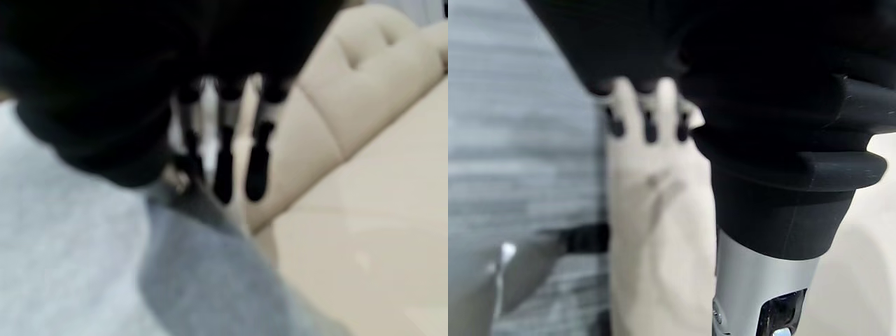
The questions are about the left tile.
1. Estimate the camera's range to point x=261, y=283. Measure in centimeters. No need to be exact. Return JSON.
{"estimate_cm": 11}
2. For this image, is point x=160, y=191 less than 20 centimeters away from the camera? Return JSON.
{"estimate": true}
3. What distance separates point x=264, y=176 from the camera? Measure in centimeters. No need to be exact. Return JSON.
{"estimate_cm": 12}
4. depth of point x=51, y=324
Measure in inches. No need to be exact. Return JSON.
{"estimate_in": 4}
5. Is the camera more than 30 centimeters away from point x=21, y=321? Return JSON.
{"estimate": false}
